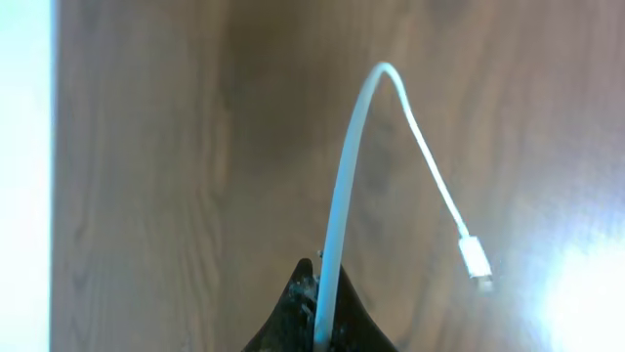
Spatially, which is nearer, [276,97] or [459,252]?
[459,252]

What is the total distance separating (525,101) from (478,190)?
74mm

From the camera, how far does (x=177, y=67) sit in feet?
1.25

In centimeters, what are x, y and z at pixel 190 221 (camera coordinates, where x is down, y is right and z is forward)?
(5.7, -14.3, 38.2)

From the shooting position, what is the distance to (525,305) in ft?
0.79

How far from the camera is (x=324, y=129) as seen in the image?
30.3cm

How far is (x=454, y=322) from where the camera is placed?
0.860 feet

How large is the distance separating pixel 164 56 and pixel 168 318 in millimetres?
332

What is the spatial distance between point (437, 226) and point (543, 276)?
80mm

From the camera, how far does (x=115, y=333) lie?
1.484 feet

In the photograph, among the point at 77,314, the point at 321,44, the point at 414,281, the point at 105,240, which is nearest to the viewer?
the point at 414,281

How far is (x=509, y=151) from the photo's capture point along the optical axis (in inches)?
9.44

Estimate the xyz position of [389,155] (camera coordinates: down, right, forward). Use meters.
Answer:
(-0.016, 0.070, 0.278)

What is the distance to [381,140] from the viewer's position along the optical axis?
0.28m

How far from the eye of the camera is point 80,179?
1.547ft

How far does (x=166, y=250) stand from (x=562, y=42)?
1.467 feet

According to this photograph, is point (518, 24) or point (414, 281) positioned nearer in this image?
point (518, 24)

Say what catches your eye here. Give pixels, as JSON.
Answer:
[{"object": "white cable", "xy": [344, 186]}]
